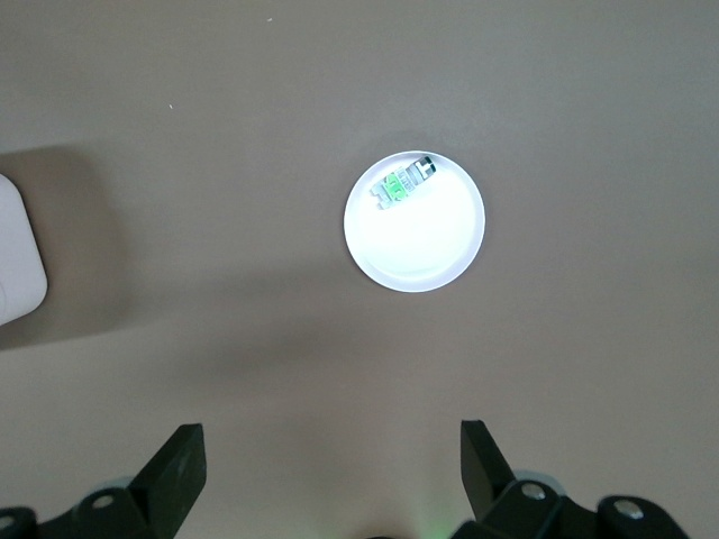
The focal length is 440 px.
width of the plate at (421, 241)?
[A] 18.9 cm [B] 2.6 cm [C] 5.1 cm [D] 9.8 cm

[A]

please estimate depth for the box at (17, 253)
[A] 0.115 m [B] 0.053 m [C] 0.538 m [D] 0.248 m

[C]

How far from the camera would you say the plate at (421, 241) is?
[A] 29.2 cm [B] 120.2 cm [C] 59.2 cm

[C]

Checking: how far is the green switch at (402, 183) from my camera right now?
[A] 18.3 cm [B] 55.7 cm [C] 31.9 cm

[B]

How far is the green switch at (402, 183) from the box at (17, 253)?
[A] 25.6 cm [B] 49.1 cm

[B]

